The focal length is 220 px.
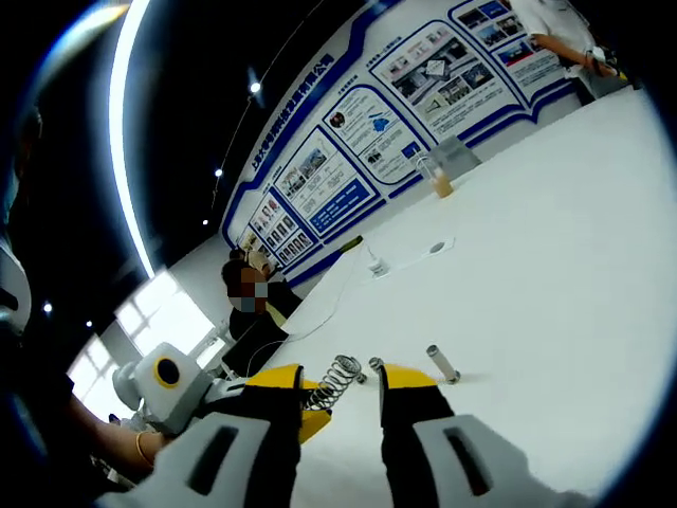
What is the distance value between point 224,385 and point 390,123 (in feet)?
7.428

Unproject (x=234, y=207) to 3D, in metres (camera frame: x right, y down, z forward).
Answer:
(-2.063, -1.027, 3.810)

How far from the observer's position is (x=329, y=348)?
0.457 meters

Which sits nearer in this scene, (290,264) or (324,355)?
(324,355)

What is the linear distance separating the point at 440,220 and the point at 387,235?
0.324 metres

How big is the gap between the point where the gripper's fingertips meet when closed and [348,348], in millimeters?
302

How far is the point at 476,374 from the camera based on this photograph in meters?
0.177

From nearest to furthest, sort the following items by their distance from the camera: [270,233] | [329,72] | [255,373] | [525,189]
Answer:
[525,189]
[255,373]
[329,72]
[270,233]

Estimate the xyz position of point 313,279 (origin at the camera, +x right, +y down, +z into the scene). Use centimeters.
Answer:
(-51.4, 32.6, 395.3)

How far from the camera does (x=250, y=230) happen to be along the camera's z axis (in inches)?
155.90

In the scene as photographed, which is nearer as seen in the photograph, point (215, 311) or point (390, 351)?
point (390, 351)

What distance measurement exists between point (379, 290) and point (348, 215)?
231.0cm

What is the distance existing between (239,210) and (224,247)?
1.475m

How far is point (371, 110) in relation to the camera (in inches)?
70.95

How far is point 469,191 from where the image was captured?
2.075 ft

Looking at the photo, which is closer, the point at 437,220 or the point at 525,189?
the point at 525,189

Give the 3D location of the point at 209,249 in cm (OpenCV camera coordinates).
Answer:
(-307.7, -29.0, 451.8)

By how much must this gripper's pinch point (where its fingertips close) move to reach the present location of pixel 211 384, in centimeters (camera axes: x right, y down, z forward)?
(-13.2, 5.9, 4.0)

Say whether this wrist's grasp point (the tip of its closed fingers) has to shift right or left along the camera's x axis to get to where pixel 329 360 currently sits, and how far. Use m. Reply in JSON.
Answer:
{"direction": "left", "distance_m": 0.030}

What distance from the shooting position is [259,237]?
3.933 m

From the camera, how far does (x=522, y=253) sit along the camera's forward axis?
0.826ft

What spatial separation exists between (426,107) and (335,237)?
2.046m

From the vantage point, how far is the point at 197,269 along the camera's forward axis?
4181mm

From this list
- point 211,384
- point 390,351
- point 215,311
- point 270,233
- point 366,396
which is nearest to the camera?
point 211,384

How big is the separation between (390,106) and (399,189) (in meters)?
0.898

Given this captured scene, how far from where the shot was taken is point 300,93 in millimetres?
1958

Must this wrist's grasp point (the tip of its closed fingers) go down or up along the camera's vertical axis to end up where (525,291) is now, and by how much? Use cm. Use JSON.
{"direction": "up", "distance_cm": 2.5}
